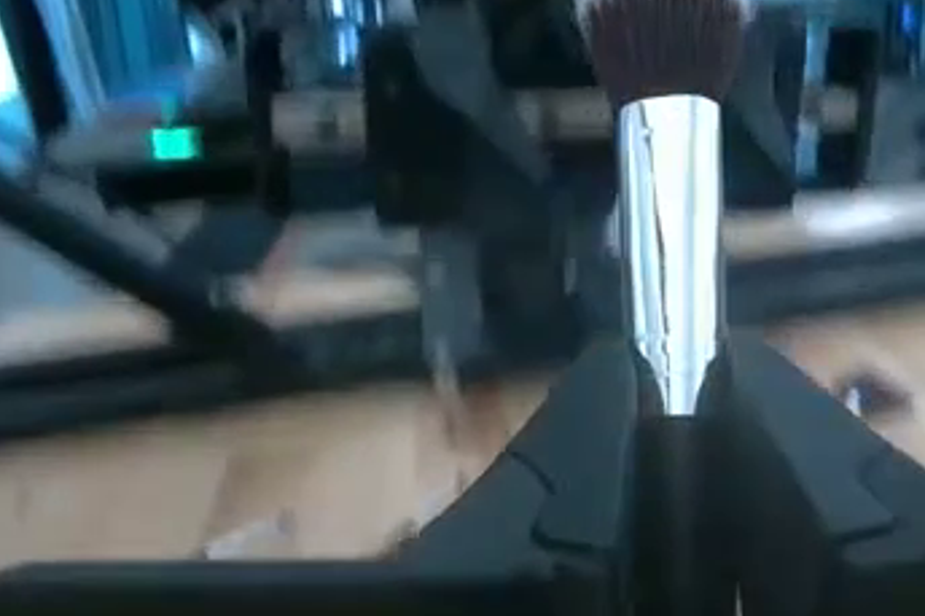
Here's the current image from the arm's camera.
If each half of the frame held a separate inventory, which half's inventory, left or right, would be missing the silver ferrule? left
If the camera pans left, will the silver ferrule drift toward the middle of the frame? no
